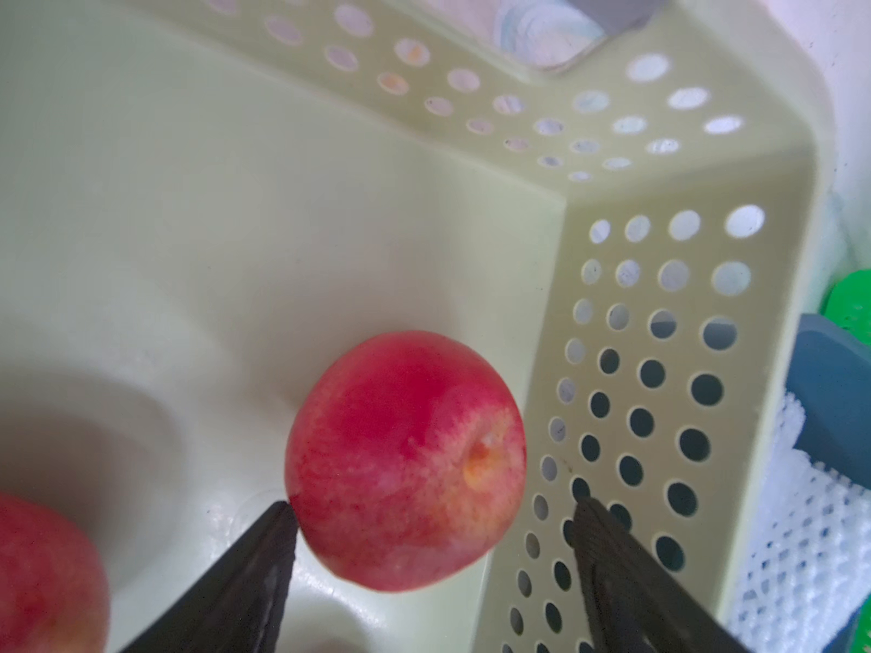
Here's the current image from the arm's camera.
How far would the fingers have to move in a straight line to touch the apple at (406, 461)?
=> Around 2.6 centimeters, I'd say.
